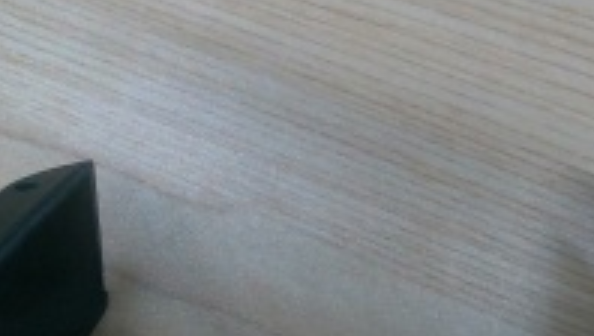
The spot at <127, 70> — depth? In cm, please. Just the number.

12.2

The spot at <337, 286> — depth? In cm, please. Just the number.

10.3

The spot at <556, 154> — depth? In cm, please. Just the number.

11.4

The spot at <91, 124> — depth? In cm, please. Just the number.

11.6

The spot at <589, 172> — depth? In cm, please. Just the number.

11.2

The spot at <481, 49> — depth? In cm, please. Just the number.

12.5

